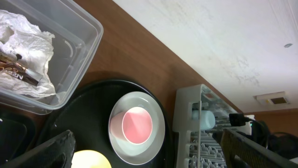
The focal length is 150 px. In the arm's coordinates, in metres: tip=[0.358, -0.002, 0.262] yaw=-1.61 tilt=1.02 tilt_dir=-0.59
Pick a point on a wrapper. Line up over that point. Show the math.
Wrapper: pixel (17, 74)
Where the gripper would land: (56, 138)
Offset right in the picture ≈ -0.084 m
Offset up in the picture ≈ 0.101 m
Picture right, in the arm's axes = (cos(yaw), sin(yaw)) = (cos(-1.61), sin(-1.61)) = (-0.039, -0.999)
Picture up, in the arm's axes = (-sin(yaw), cos(yaw)) = (0.999, -0.039)
Move = offset right · picture right + offset up · picture up = -0.084 · (-0.039, -0.999) + 0.101 · (0.999, -0.039) = (0.104, 0.080) m
New position = tip + move = (0.358, -0.002) + (0.104, 0.080) = (0.462, 0.078) m
Distance to move = √(0.104² + 0.080²) = 0.131 m
Lined up to begin with (within 0.02 m)? 0.131 ≥ 0.02, so no
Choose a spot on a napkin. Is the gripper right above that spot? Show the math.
Napkin: pixel (27, 42)
Where the gripper would land: (56, 138)
Offset right in the picture ≈ -0.083 m
Offset up in the picture ≈ 0.155 m
Picture right, in the arm's axes = (cos(yaw), sin(yaw)) = (cos(-1.61), sin(-1.61)) = (-0.039, -0.999)
Picture up, in the arm's axes = (-sin(yaw), cos(yaw)) = (0.999, -0.039)
Move = offset right · picture right + offset up · picture up = -0.083 · (-0.039, -0.999) + 0.155 · (0.999, -0.039) = (0.158, 0.077) m
New position = tip + move = (0.358, -0.002) + (0.158, 0.077) = (0.516, 0.075) m
Distance to move = √(0.158² + 0.077²) = 0.176 m
Lined up (within 0.02 m)? 0.176 ≥ 0.02, so no
